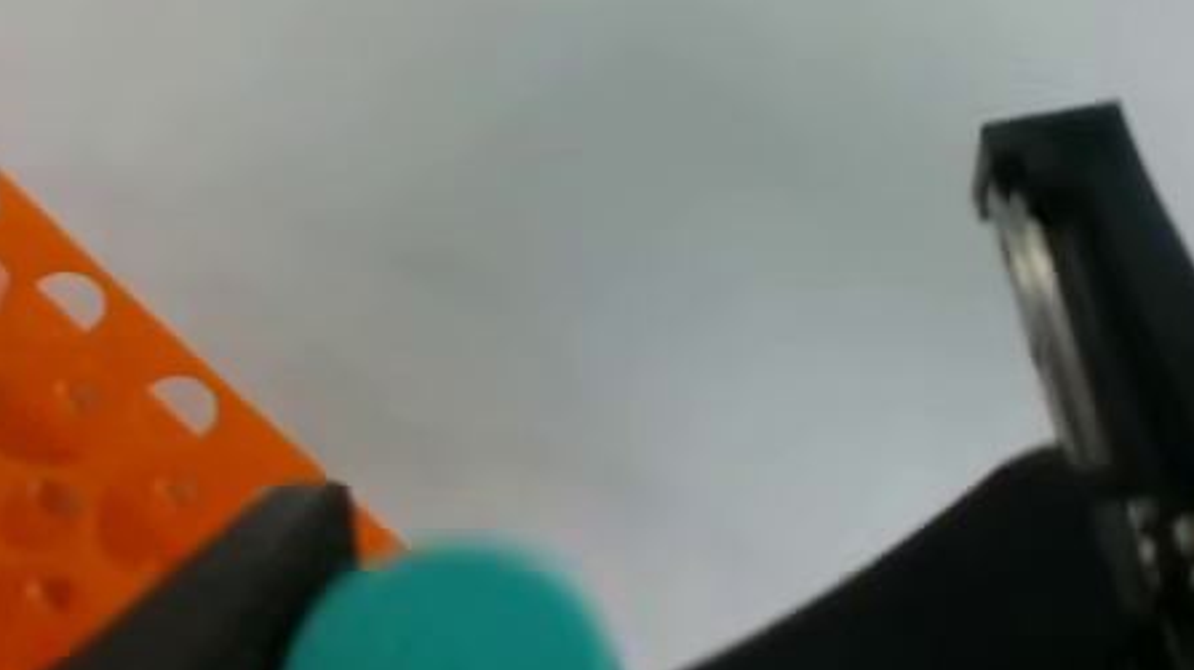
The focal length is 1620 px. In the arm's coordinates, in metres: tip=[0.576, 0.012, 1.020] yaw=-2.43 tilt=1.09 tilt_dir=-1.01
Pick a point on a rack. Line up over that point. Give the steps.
Rack: pixel (4, 484)
Where the gripper would land: below the picture
Gap right in the picture ≈ -0.105 m
Gap up in the picture ≈ 0.105 m
Picture right, in the arm's axes = (cos(yaw), sin(yaw)) = (cos(-2.43), sin(-2.43)) = (-0.757, -0.653)
Picture up, in the arm's axes = (-sin(yaw), cos(yaw)) = (0.653, -0.757)
Move = gap right · picture right + gap up · picture up = -0.105 · (-0.757, -0.653) + 0.105 · (0.653, -0.757) = (0.148, -0.011) m
New position = tip + move = (0.576, 0.012) + (0.148, -0.011) = (0.724, 0.001) m
Length of the move = √(0.148² + (-0.011)²) = 0.148 m
Lined up before the move (within 0.02 m)? 0.148 ≥ 0.02, so no
